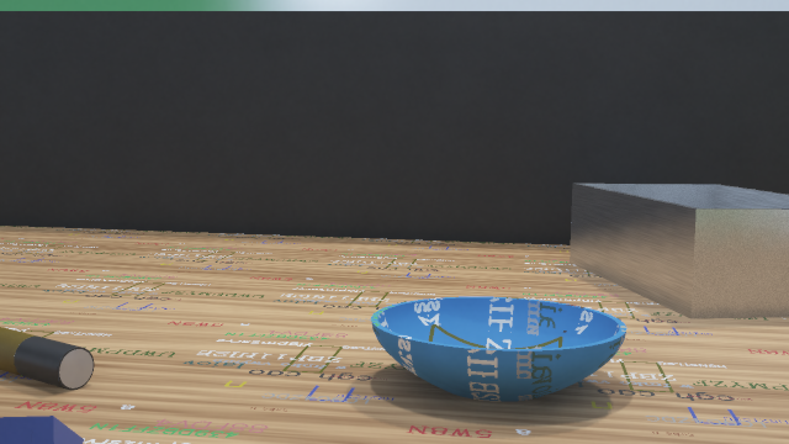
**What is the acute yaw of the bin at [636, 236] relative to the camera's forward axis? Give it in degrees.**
8

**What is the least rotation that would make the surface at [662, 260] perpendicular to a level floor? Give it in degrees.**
0

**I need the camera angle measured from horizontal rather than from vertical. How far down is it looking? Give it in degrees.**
6

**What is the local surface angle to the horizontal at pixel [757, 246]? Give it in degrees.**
90

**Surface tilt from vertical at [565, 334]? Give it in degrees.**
43

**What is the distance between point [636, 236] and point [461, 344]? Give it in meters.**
0.242

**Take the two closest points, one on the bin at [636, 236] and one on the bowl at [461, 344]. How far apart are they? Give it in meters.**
0.145

